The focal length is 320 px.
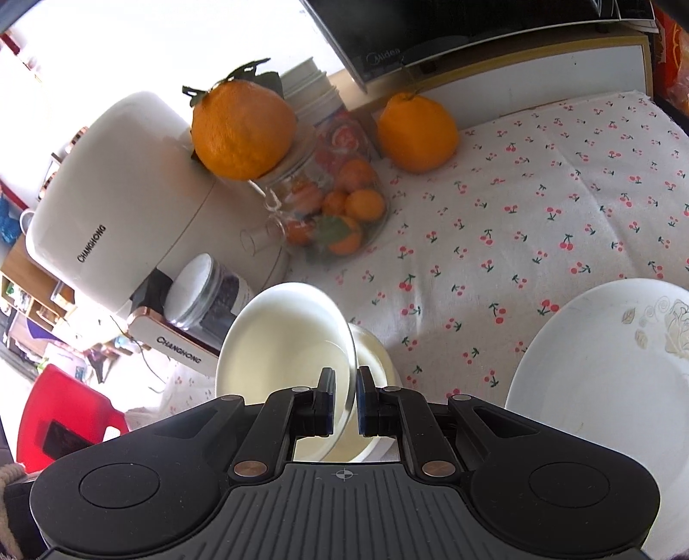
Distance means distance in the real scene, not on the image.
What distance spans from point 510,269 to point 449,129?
0.605ft

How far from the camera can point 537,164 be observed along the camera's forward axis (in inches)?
11.17

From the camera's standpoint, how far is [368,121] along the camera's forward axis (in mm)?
403

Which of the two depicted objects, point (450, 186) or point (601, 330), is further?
point (450, 186)

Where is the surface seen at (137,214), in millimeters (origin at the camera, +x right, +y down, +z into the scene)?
(-196, -78, 249)

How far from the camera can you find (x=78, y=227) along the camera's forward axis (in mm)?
219

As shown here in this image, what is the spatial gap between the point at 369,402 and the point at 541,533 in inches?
2.72

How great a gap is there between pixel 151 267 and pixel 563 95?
572 millimetres

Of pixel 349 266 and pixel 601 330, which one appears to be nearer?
pixel 601 330

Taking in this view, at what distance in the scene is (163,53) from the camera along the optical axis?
1.158ft

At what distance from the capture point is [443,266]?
0.932ft

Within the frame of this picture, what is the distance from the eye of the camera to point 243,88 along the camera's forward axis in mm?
226

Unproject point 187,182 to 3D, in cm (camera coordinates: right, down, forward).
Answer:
(-15.7, -11.4, 27.8)

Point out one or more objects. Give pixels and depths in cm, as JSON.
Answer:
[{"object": "large white plate", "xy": [603, 371], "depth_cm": 15.8}]

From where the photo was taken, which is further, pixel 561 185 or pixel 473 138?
pixel 473 138

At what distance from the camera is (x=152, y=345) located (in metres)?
0.269

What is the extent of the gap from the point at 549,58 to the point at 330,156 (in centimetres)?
34.3

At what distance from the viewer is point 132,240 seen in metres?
0.256
